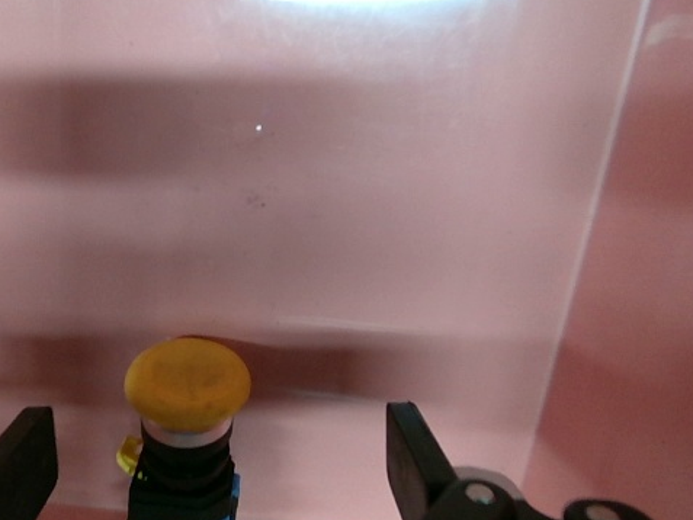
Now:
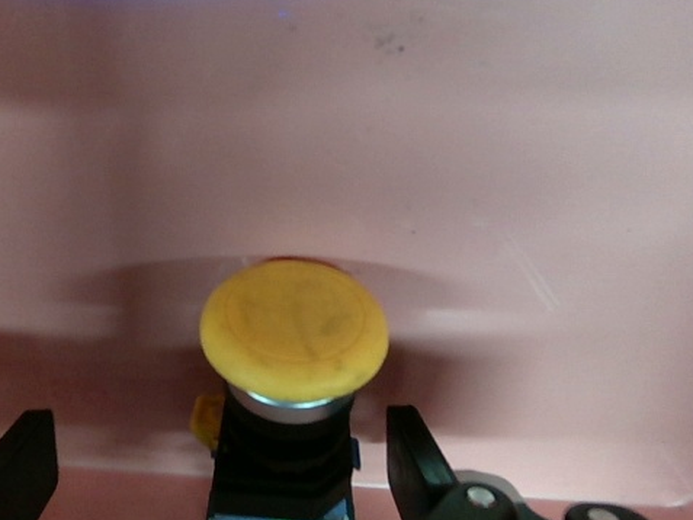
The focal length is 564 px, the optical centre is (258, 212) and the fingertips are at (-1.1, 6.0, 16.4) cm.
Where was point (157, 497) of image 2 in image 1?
out of view
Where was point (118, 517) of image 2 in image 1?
out of view
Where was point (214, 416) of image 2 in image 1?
[134, 451]
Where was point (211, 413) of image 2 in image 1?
[132, 449]
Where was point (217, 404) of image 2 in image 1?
[136, 442]
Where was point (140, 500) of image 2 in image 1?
out of view
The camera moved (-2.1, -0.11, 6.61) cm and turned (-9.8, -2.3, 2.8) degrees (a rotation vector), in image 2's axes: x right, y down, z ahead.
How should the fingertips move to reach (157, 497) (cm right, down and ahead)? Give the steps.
Same point in image 1: out of view, so can't triangulate
Depth: about 16.7 cm
Right of the camera = (x - centre x) * depth / focal length = (157 - 258) * 16.7 / 564 = -3.0 cm
Down from the camera = (y - centre y) * depth / focal length = (497 - 212) * 16.7 / 564 = 8.4 cm
From the fingertips = (right, down, depth) - fingertips = (-3.0, 8.4, 16.7) - (-1.1, 6.0, 16.4) = (-1.9, 2.4, 0.3) cm
Between the fingers? no
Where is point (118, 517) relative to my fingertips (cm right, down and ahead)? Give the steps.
Same point in image 1: out of view, so can't triangulate
Depth: about 16.2 cm
Right of the camera: about -4.1 cm
Down from the camera: about 8.9 cm
From the fingertips = (right, down, depth) - fingertips = (-4.1, 8.9, 16.2) - (-1.1, 6.0, 16.4) = (-3.0, 2.9, -0.2) cm
Between the fingers? no
